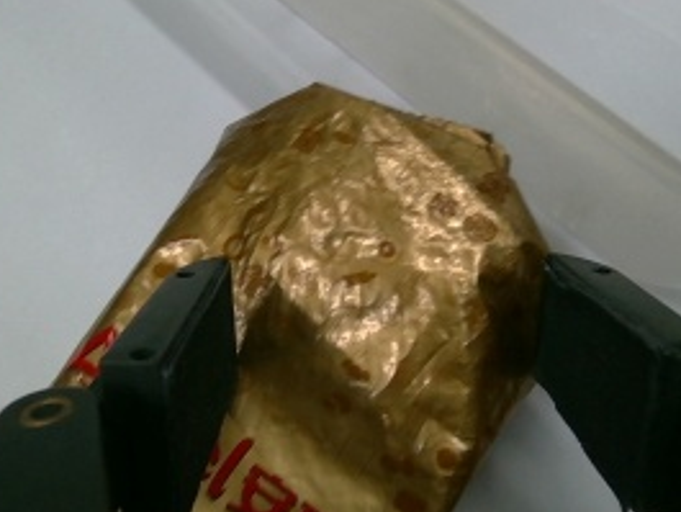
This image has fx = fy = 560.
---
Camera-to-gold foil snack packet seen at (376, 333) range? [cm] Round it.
That's 10 centimeters.
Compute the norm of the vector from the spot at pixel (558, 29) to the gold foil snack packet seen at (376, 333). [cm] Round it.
My estimate is 10 centimeters.
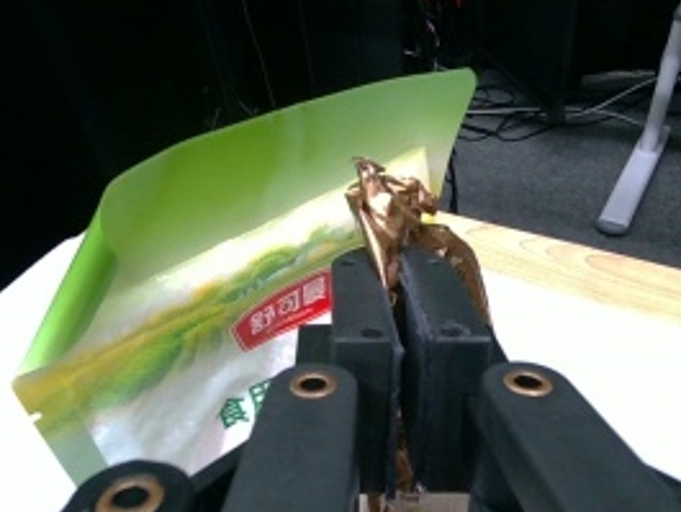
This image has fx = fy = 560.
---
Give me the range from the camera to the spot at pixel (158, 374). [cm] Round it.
Around 15 centimeters.
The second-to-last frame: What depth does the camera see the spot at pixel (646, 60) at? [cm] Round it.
I'd estimate 14 centimeters.
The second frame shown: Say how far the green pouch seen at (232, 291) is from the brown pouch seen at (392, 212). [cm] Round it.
roughly 6 centimeters
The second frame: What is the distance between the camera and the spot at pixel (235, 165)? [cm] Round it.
About 14 centimeters from the camera.
